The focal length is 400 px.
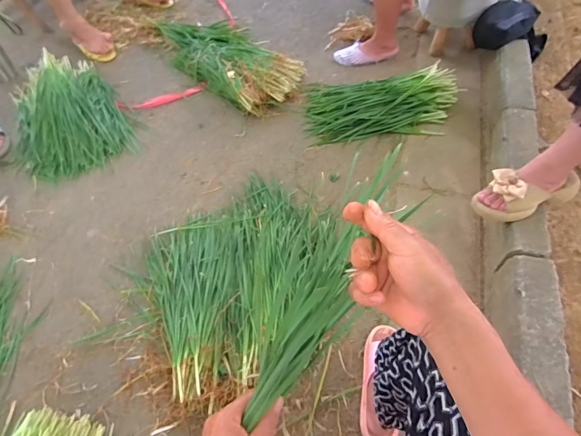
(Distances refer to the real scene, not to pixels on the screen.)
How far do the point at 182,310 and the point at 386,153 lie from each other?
0.752m

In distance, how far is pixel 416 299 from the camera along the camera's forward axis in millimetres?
326

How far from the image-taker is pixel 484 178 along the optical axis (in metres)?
1.172

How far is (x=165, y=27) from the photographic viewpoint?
1558 millimetres

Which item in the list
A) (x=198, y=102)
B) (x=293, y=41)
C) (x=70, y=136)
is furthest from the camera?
(x=293, y=41)

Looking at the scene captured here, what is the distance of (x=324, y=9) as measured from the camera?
169.6 cm

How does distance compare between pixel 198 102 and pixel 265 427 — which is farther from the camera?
pixel 198 102

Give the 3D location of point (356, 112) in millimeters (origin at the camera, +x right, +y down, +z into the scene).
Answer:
(209, -337, 1278)

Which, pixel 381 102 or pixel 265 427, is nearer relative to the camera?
pixel 265 427

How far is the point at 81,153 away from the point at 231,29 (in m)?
0.786

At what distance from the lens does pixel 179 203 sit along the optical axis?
3.715 ft

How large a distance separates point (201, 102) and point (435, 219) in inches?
33.51

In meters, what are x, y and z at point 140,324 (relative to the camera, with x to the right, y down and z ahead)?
(-0.346, 0.246, 0.926)

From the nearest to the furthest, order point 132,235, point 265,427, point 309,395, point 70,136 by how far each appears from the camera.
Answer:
point 265,427
point 309,395
point 132,235
point 70,136

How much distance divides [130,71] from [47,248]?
76.2 cm

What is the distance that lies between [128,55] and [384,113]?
1.000 m

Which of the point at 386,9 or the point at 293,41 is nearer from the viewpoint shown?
the point at 386,9

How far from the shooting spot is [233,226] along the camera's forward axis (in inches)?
41.82

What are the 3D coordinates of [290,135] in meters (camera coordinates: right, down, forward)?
(-0.001, -0.261, 1.267)

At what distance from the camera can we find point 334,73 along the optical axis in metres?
1.477

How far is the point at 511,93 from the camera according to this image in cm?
119.7

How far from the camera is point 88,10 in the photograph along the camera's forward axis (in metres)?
1.677

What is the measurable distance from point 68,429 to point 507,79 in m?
1.446
